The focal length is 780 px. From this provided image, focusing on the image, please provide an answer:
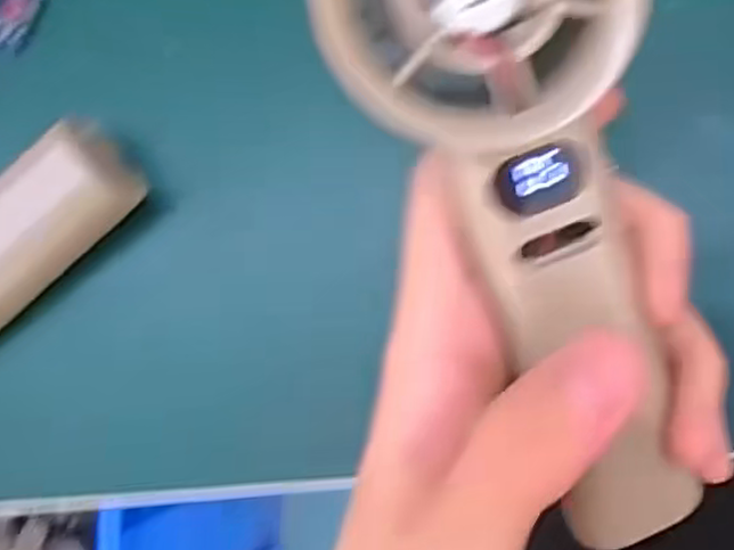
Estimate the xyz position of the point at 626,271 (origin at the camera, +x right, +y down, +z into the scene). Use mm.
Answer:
(59, -1, 168)

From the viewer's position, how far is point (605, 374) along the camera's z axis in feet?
0.46

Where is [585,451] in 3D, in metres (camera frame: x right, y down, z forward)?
(0.041, 0.032, 0.140)

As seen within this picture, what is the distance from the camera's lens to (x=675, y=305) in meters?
0.17

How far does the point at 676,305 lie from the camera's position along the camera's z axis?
170 millimetres

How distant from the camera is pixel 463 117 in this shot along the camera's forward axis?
0.14 metres

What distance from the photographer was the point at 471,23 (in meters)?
0.14

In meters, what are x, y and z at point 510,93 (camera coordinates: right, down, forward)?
(0.028, -0.035, 0.143)

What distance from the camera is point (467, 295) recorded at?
16.9cm

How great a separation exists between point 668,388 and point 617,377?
4.2 centimetres

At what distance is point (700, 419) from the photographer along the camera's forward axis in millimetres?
175

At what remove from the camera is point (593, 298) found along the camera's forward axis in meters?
0.17

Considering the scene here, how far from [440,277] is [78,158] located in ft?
0.41

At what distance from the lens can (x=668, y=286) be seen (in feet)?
0.55
